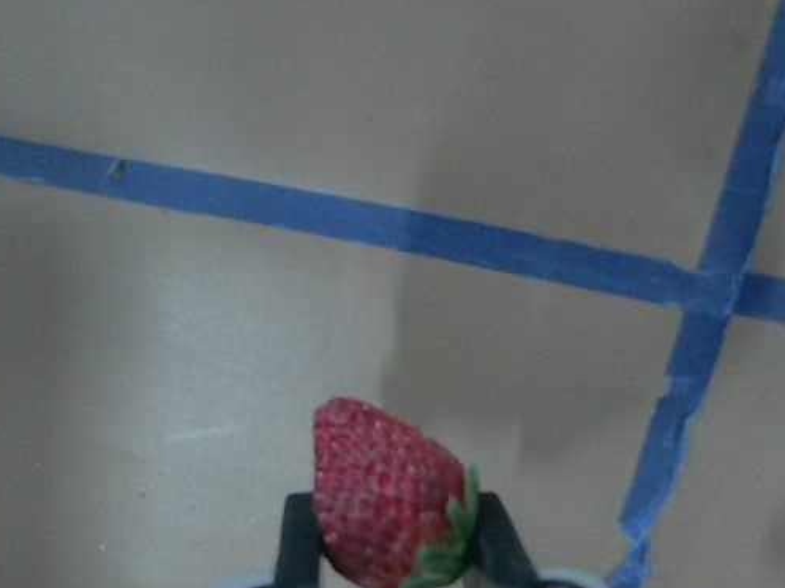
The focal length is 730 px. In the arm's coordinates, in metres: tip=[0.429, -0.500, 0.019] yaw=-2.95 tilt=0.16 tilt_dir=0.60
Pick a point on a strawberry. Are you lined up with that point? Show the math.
Strawberry: at (395, 501)
Going straight down, the gripper lands at: (392, 540)
Gap right in the picture ≈ 0.003 m
Gap up in the picture ≈ 0.024 m
Picture right, in the arm's axes = (cos(yaw), sin(yaw)) = (cos(-2.95), sin(-2.95)) = (-0.982, -0.190)
Picture up, in the arm's axes = (-sin(yaw), cos(yaw)) = (0.190, -0.982)
Move = gap right * picture right + gap up * picture up = 0.003 * (-0.982, -0.190) + 0.024 * (0.190, -0.982) = (0.002, -0.024) m
Goal = tip + move = (0.429, -0.500) + (0.002, -0.024) = (0.431, -0.524) m
Length of the move = sqrt(0.002^2 + (-0.024)^2) = 0.024 m
Lined up (within 0.02 m)? 0.024 >= 0.02, so no
